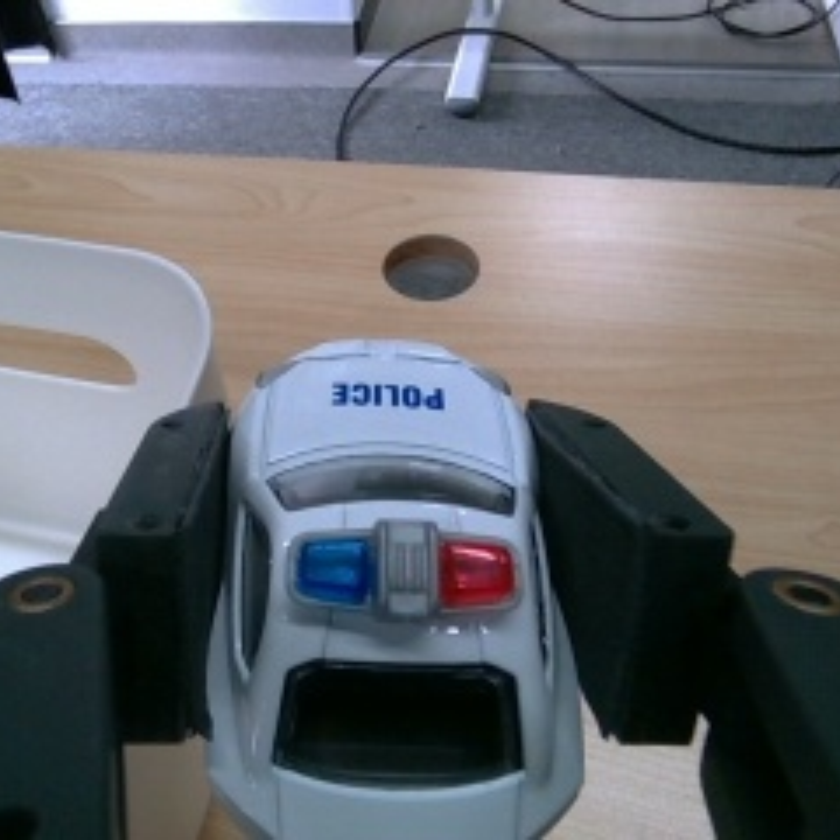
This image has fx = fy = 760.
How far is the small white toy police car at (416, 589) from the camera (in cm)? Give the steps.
Real size: about 3.7 cm
Edge pixels: (222, 589), (551, 589)
Size in pixels = 551 - 222 = 329 px
Distance from the camera = focal length * real size / size in pixels = 760 * 3.7 / 329 = 8.5 cm
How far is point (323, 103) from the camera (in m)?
1.64
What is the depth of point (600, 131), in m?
1.47
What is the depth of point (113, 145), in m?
1.63
